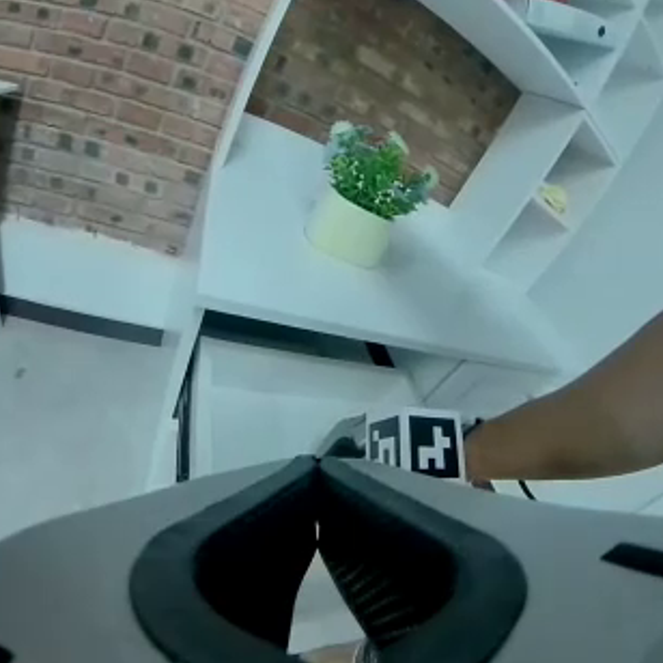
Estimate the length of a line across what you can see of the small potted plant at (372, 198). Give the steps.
Actual span ≈ 17.7 cm
Edge pixels: (356, 262), (389, 135)
Span in pixels = √((389 - 356)² + (262 - 135)²) = 131 px
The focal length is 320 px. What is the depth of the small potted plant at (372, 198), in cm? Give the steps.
Depth = focal length × actual span / span in pixels = 320 × 17.7 / 131 = 43.2 cm
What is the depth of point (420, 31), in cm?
69.4
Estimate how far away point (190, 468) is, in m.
0.28
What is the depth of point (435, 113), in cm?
85.1
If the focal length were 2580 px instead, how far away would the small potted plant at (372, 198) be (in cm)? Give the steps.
Depth = focal length × actual span / span in pixels = 2580 × 17.7 / 131 = 348.6 cm
